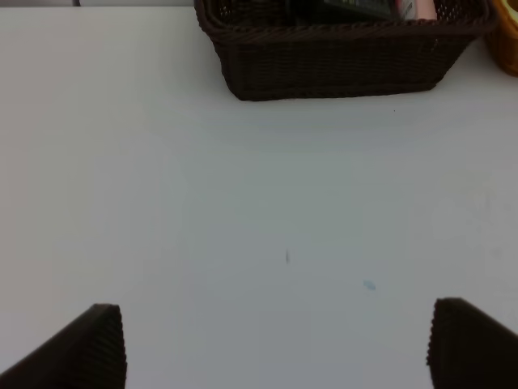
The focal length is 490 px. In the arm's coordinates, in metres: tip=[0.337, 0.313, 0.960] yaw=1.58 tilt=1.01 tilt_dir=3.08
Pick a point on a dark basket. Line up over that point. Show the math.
Dark basket: pixel (340, 61)
Going straight down, the gripper lands: below the image
Offset right in the image ≈ 0.097 m
Offset up in the image ≈ 0.347 m
Image right, in the arm's axes = (cos(yaw), sin(yaw)) = (cos(1.58), sin(1.58)) = (-0.009, 1.000)
Image up, in the arm's axes = (-sin(yaw), cos(yaw)) = (-1.000, -0.009)
Move = offset right × image right + offset up × image up = 0.097 × (-0.009, 1.000) + 0.347 × (-1.000, -0.009) = (-0.348, 0.094) m
New position = tip + move = (0.337, 0.313) + (-0.348, 0.094) = (-0.011, 0.407) m
Length of the move = √((-0.348)² + 0.094²) = 0.360 m
Lined up before the move (within 0.02 m)? 0.360 ≥ 0.02, so no
